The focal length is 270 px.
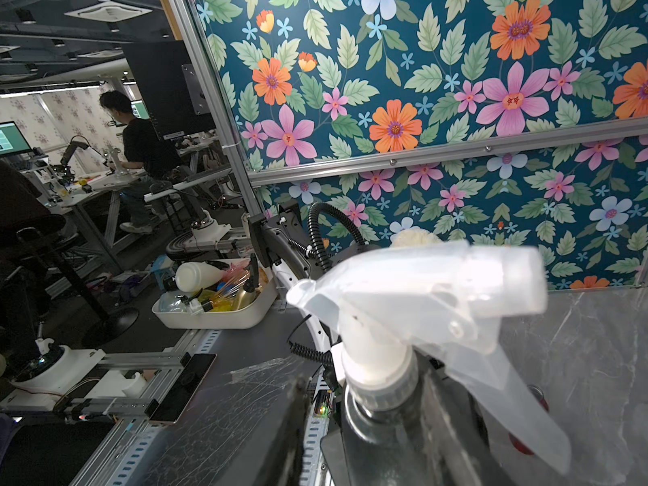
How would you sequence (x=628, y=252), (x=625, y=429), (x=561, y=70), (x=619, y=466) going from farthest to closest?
(x=628, y=252) > (x=561, y=70) > (x=625, y=429) > (x=619, y=466)

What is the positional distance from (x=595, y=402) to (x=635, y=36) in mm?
638

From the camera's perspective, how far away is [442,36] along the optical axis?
503 mm

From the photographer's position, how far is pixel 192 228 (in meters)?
1.360

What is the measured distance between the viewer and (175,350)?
0.849 m

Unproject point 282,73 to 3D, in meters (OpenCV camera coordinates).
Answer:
(-0.087, -0.348, 0.605)

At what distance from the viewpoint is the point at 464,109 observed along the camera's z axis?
1.812ft

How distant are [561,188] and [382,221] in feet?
1.404

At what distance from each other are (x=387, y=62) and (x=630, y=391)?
29.90 inches

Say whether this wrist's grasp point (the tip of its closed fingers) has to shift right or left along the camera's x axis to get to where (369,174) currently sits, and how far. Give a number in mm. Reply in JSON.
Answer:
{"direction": "right", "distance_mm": 109}

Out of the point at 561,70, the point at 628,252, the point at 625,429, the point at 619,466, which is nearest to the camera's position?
the point at 619,466

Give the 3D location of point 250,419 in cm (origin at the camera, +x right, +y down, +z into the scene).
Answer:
(-15.2, 35.5, 61.9)

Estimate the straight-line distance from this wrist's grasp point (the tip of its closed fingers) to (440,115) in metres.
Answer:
0.617

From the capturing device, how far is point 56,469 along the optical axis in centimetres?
67.1

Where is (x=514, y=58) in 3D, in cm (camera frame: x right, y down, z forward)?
(37.6, -34.0, 49.0)

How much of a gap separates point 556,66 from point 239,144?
0.701 meters

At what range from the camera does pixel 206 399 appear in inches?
27.20

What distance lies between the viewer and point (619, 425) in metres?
0.419

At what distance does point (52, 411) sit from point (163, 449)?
351 millimetres

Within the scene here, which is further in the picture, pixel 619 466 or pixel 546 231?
pixel 546 231

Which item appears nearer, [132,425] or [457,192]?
[457,192]

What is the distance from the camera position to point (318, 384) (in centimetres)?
64.1

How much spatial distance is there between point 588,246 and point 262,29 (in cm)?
91.4

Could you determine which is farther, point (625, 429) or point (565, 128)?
point (565, 128)

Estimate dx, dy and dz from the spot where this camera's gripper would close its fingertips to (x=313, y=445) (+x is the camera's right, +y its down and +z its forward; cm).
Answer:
(-2.9, 31.6, 44.5)

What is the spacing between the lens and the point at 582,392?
1.553 ft

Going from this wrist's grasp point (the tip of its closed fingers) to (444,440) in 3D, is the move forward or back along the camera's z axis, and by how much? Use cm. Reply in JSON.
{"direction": "back", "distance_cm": 3.3}
